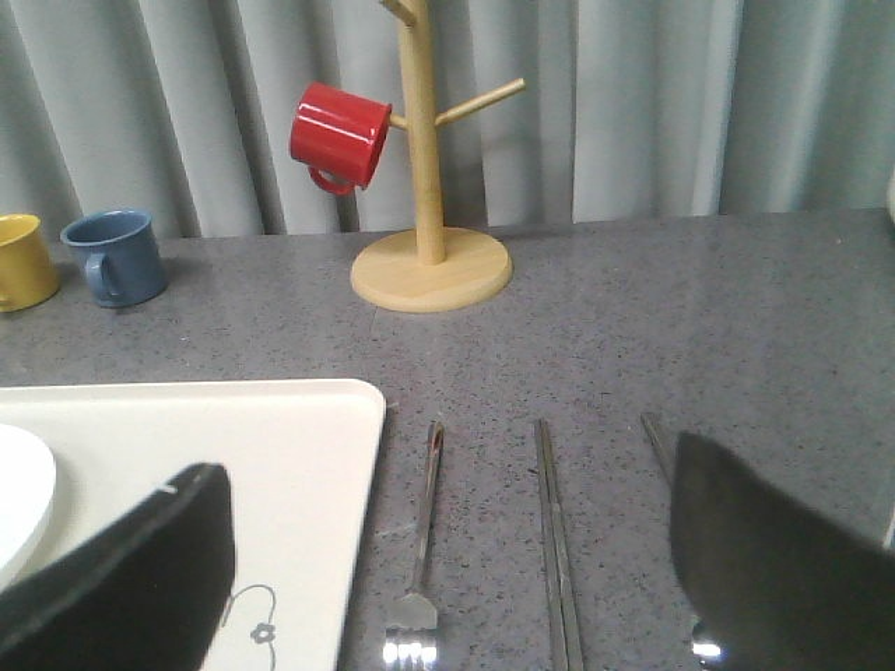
Operator: Quick one: depth of the round white plate at (25,457)? [mm] Format: JSON
Robot: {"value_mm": 433}
Operator: Must the end effector translate rightward to align with the round white plate at (25,457)? Format: JSON
Robot: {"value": false}
Operator: How much do I need to move up or down, in my own frame, to center the gripper on the fork at (411,625)? [mm] Format: JSON Positive means down.
Robot: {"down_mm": 181}
Operator: Is the gripper more to the left than the fork at (411,625) is? Format: JSON
Robot: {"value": false}
